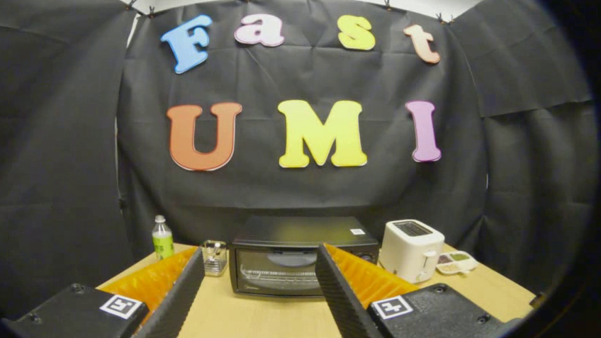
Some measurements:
- pale wooden table pixel: [243, 326]
- shut oven pixel: [299, 256]
